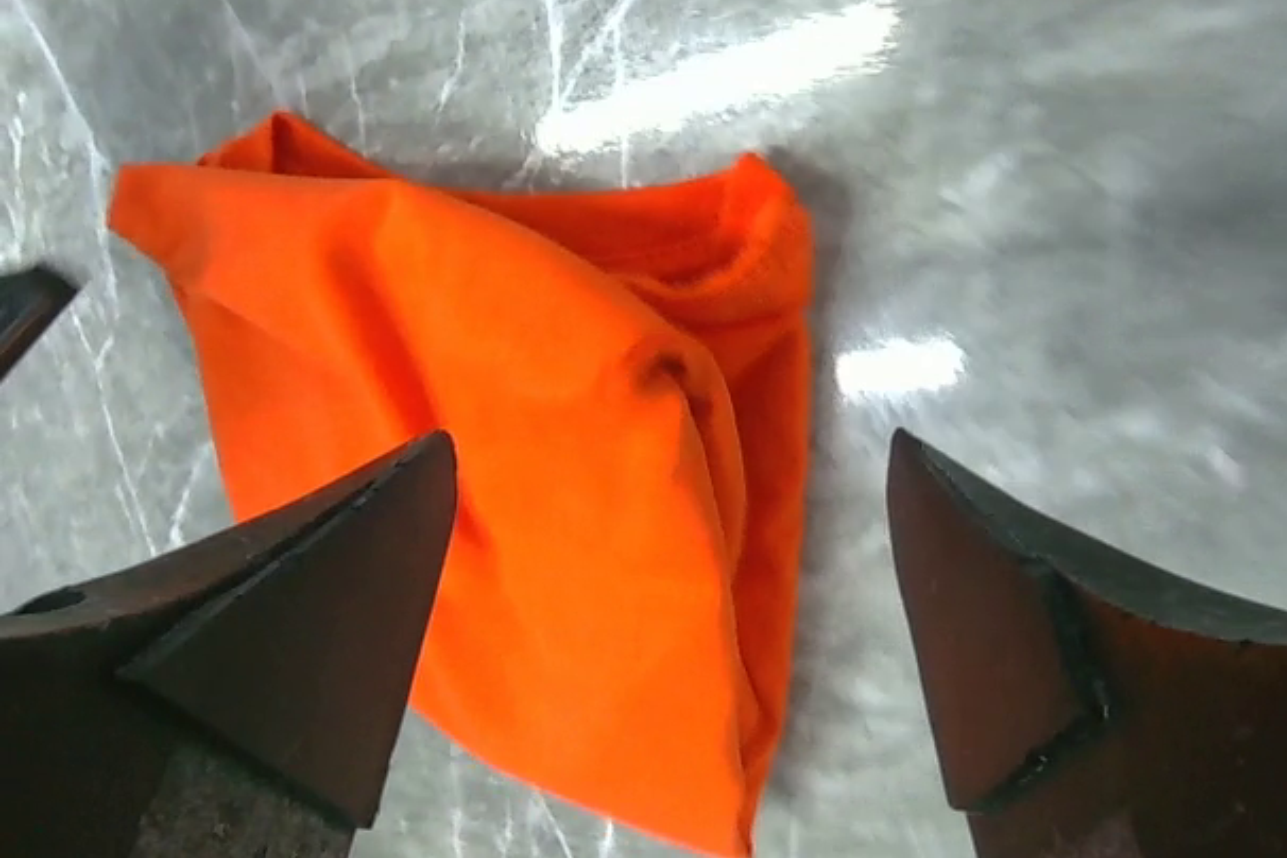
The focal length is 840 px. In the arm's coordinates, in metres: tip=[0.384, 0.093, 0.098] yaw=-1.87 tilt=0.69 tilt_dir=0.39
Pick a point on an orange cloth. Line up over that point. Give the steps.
Orange cloth: pixel (606, 345)
Where the gripper would land: (813, 334)
Gap right in the picture: about -0.026 m
Gap up in the picture: about 0.010 m
Picture right, in the arm's axes = (cos(yaw), sin(yaw)) = (cos(-1.87), sin(-1.87)) = (-0.295, -0.956)
Picture up, in the arm's axes = (-sin(yaw), cos(yaw)) = (0.956, -0.295)
Move = gap right * picture right + gap up * picture up = -0.026 * (-0.295, -0.956) + 0.010 * (0.956, -0.295) = (0.017, 0.022) m
New position = tip + move = (0.384, 0.093) + (0.017, 0.022) = (0.401, 0.115) m
Length of the move = sqrt(0.017^2 + 0.022^2) = 0.028 m
Lined up before moving (within 0.02 m)? 0.028 >= 0.02, so no
